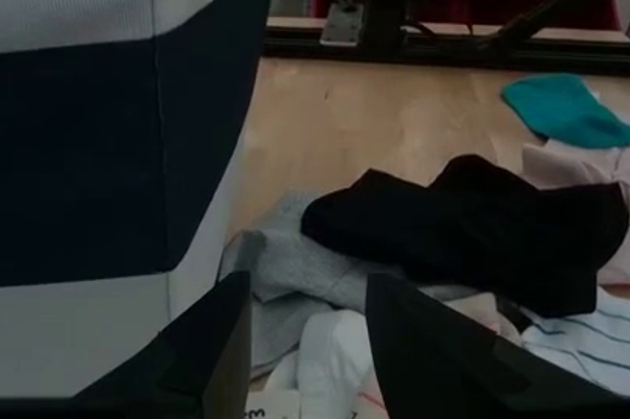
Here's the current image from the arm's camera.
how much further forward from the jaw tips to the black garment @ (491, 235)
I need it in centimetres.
20.5 cm
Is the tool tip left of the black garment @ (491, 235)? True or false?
true
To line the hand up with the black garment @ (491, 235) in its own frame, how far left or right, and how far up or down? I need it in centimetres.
right: 13.5 cm, then down: 7.1 cm
